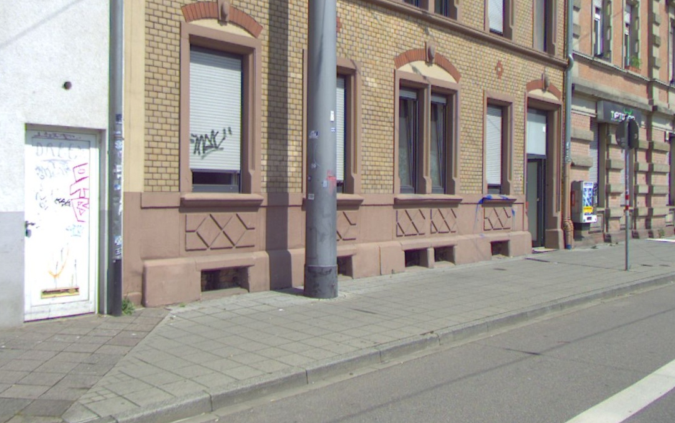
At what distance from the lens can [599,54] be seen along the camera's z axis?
1747cm

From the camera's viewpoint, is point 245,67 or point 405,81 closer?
point 245,67

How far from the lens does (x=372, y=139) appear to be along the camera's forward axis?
1054 centimetres

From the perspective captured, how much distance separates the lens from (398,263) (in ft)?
36.2

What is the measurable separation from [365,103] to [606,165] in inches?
429

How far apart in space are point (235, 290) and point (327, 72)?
3.11 metres

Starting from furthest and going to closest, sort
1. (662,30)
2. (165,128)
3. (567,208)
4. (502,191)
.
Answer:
1. (662,30)
2. (567,208)
3. (502,191)
4. (165,128)

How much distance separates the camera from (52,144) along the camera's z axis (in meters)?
6.62

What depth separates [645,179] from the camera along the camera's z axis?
2056cm

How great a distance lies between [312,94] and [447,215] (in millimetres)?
4942

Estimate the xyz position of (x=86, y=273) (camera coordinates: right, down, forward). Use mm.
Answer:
(-2926, 701, 6957)

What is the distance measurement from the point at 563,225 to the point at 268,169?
9.85 m

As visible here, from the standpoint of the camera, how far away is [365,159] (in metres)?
10.4

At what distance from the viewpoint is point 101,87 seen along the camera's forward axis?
6.87m

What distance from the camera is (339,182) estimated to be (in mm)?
10455

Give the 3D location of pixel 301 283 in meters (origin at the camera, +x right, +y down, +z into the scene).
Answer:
(-0.55, 1.04, 9.24)

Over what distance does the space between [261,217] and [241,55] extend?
2229 mm

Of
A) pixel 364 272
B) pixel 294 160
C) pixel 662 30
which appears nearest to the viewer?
pixel 294 160

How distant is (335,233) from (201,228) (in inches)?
71.5

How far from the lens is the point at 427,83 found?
1178 cm

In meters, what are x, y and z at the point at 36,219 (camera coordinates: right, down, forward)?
(-3.32, 0.09, 6.52)

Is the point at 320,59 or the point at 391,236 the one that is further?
the point at 391,236

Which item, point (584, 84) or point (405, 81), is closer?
point (405, 81)
